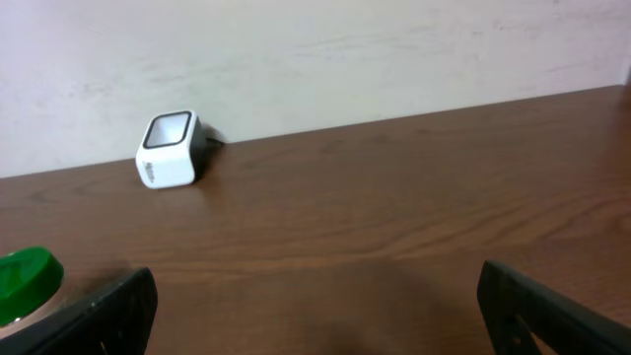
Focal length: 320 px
- the tub or the scanner nearer to camera
(A) the scanner
(B) the tub
- B
- Kindly provide the distance between the scanner at [170, 148] and the tub at [25, 276].
(A) 0.141 meters
(B) 0.263 meters
(C) 0.912 meters
(D) 0.489 meters
- B
- How wide do my fingers need to spread to hold the scanner?
(A) 0.116 meters
(B) 0.201 meters
- A
